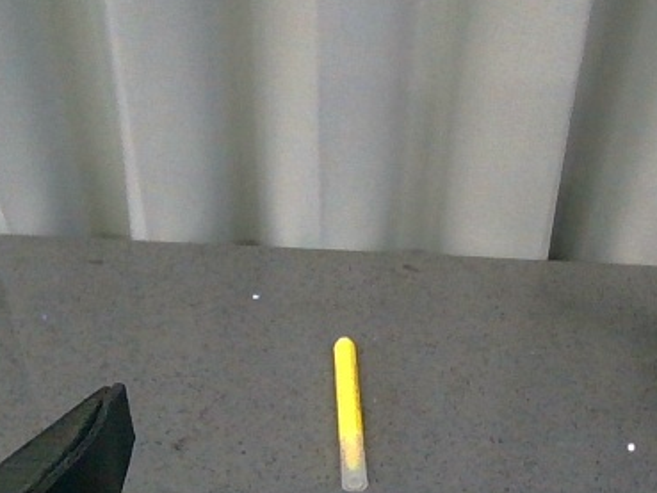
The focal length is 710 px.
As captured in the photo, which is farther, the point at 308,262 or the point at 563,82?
the point at 308,262

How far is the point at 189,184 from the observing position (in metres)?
0.64

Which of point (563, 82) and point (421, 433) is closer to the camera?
point (421, 433)

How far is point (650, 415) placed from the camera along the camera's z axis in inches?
18.82

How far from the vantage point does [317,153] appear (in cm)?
60.0

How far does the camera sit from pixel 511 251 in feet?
2.15

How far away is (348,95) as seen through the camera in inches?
22.90

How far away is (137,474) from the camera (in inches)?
16.74

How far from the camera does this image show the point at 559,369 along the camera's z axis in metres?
0.52

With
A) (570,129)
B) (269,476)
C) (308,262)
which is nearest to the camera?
(269,476)

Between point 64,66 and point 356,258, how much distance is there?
0.995ft

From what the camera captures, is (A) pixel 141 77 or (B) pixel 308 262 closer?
(A) pixel 141 77

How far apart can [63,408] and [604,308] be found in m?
0.43

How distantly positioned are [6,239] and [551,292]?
19.60 inches

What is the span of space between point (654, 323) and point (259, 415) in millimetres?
333

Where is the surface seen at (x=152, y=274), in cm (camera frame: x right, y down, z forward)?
(-15.3, 2.5, 62.0)

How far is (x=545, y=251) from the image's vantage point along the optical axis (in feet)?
2.15

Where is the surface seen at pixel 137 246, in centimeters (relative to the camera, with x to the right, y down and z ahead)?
(-17.6, 0.0, 66.2)

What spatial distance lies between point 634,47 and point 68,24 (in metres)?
0.47

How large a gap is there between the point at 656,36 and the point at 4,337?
562mm

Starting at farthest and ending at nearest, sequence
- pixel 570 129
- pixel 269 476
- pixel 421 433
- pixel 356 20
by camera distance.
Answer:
pixel 570 129 > pixel 356 20 > pixel 421 433 > pixel 269 476

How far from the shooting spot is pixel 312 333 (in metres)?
0.55

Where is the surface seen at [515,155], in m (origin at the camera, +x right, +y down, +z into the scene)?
(0.158, -0.077, 0.600)
